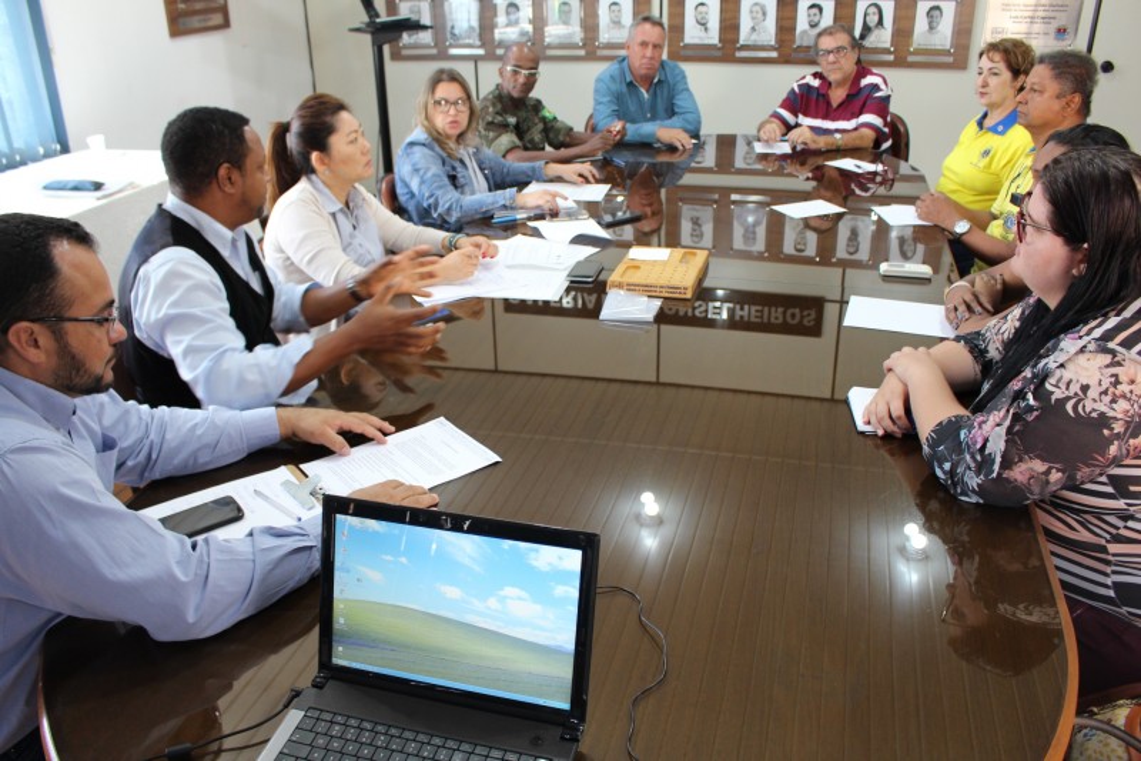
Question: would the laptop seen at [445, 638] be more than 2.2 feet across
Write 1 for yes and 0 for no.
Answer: 0

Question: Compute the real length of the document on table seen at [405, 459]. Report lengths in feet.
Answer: 1.0

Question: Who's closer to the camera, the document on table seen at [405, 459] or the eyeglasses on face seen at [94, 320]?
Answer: eyeglasses on face

